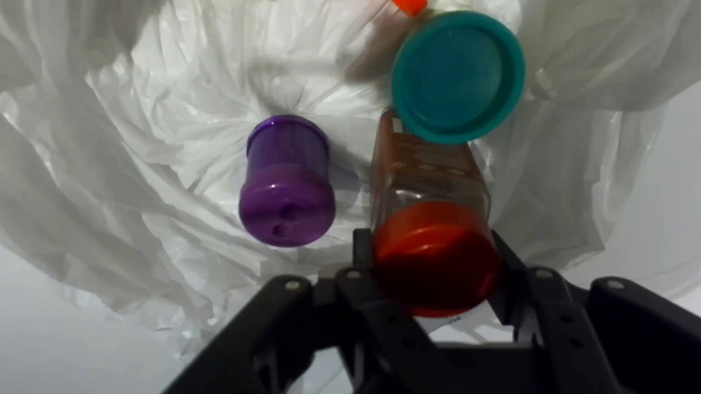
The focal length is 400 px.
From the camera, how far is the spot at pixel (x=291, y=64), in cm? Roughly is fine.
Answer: 21 cm.
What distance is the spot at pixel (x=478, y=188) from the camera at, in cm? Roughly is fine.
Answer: 15 cm.
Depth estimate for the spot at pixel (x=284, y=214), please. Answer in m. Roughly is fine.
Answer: 0.19 m.
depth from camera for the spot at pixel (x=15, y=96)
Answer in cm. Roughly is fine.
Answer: 17 cm.
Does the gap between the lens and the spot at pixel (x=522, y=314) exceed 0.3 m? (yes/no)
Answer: No.
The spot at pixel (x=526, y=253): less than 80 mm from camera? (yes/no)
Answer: No.
